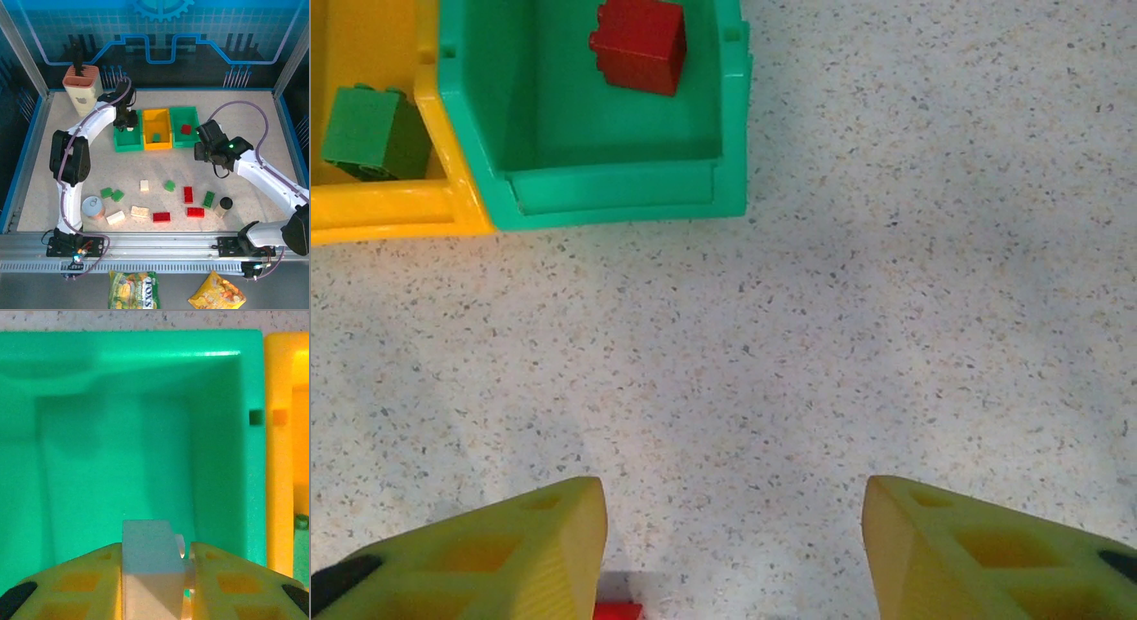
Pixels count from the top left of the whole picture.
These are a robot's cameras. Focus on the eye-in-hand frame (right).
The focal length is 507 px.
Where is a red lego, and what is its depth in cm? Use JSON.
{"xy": [640, 45], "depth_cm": 24.6}
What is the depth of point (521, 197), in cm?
23.1
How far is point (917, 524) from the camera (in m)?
0.07
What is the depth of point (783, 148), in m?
0.27
